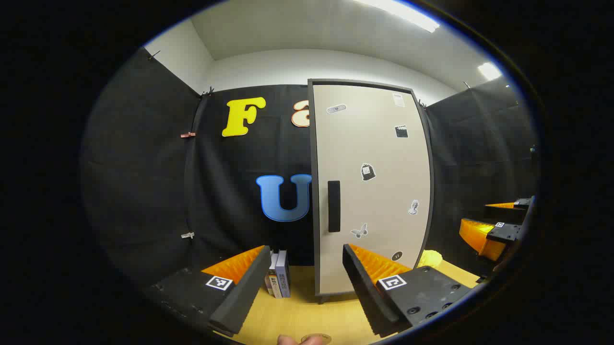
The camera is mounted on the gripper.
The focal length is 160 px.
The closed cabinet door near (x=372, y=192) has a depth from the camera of 38 cm.
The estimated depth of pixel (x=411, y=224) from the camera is 37 cm.
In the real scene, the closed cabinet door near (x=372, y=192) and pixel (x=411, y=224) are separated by 19 cm, point to point.
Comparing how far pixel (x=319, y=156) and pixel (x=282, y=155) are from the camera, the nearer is pixel (x=319, y=156).
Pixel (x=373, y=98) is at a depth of 39 cm.
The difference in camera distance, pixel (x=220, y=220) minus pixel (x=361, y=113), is 42 cm.
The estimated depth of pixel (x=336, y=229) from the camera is 35 cm.
